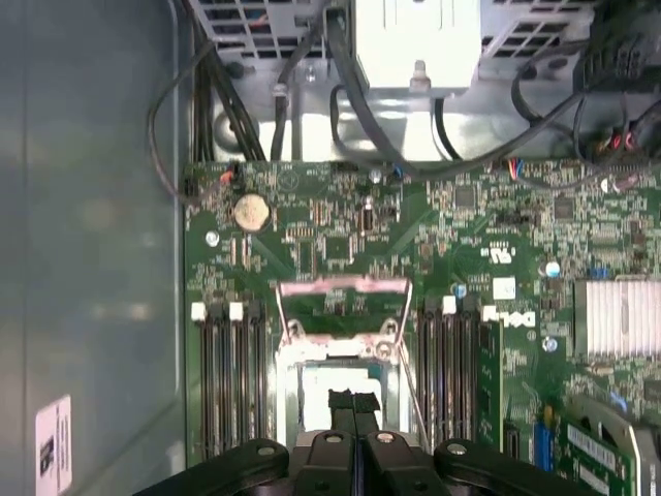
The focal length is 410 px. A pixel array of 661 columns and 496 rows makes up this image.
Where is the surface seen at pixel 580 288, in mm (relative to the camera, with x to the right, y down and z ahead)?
(144, 20, 232)

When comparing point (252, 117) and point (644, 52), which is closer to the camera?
point (644, 52)

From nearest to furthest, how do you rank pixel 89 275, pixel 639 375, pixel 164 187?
pixel 89 275, pixel 164 187, pixel 639 375

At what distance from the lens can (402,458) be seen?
10.3 cm

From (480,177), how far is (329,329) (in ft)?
0.411

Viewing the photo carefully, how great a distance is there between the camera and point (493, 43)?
0.752 ft

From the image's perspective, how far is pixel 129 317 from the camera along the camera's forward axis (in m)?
0.177

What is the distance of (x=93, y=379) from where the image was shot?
0.490ft

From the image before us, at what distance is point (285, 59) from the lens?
0.808 feet

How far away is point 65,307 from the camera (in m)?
0.133

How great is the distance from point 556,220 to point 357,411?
0.574 ft

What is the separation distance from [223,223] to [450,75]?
146mm

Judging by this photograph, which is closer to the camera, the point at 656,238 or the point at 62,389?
the point at 62,389

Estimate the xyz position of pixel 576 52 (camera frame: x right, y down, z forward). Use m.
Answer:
(0.142, -0.115, 0.232)

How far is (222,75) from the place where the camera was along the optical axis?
0.243 m

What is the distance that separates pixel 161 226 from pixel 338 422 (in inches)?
5.55

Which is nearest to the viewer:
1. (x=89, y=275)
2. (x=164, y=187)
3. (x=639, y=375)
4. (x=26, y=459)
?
(x=26, y=459)

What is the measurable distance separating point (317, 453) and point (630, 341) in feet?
0.703

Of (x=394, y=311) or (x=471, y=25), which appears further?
(x=394, y=311)

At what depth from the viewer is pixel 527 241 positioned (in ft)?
0.783

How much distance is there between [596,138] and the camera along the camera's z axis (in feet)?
0.827

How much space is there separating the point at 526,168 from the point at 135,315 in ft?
0.738

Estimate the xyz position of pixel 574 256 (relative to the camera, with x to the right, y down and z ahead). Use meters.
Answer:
(0.144, 0.002, 0.239)
